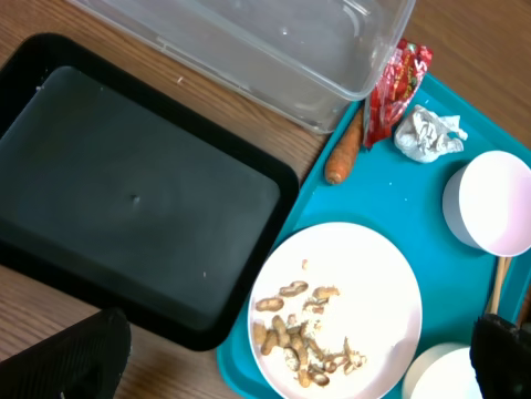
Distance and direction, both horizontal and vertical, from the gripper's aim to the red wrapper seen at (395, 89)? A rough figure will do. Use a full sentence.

Before approaching the red wrapper seen at (395, 89), the arm must first move 4 inches to the right and 0 inches up.

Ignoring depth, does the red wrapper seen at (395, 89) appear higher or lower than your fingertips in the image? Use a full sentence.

In the image, the red wrapper seen at (395, 89) appears higher than the fingertips.

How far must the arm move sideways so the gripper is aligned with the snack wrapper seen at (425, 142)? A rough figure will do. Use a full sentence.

The left/right displacement of the snack wrapper seen at (425, 142) relative to the tool tip is 5 inches to the right.

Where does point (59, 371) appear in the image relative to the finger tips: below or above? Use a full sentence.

In the image, point (59, 371) is below the finger tips.

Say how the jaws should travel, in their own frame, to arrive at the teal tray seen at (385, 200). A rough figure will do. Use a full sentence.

In the gripper's own frame, the offset from the fingertips to the teal tray seen at (385, 200) is 4 inches to the right, 4 inches down and 12 inches forward.

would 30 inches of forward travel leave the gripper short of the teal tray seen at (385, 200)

no

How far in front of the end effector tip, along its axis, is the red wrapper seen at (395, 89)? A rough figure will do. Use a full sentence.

The forward distance from the fingertips along the gripper's axis to the red wrapper seen at (395, 89) is 14 inches.

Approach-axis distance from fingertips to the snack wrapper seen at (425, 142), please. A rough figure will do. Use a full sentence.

The axial distance from the jaws to the snack wrapper seen at (425, 142) is 12 inches.

